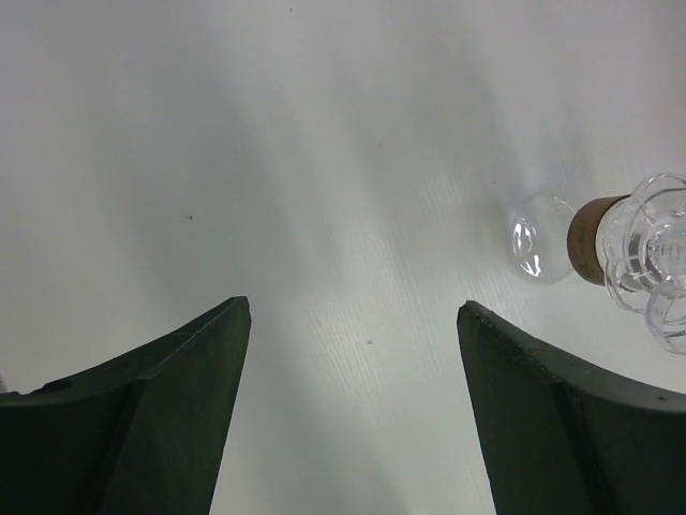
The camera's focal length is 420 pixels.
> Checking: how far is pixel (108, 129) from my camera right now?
Roughly 33 centimetres.
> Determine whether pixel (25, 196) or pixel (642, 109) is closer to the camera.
Pixel (25, 196).
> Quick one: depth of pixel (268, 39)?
Roughly 35 centimetres.
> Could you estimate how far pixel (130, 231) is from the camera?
Roughly 34 centimetres.
